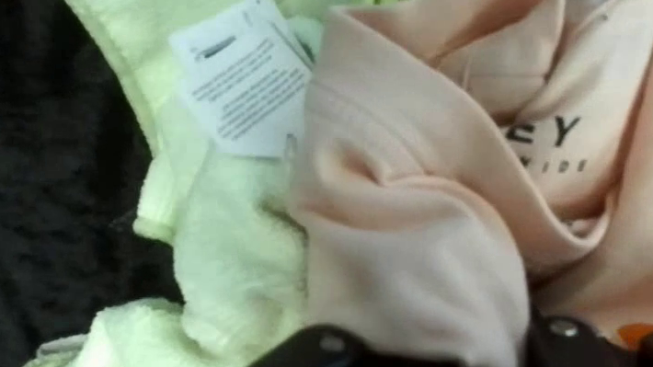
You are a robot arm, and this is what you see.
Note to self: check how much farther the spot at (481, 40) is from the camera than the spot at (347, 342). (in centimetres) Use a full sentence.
Compared with the spot at (347, 342), the spot at (481, 40) is farther from the lens by 2.8 cm.

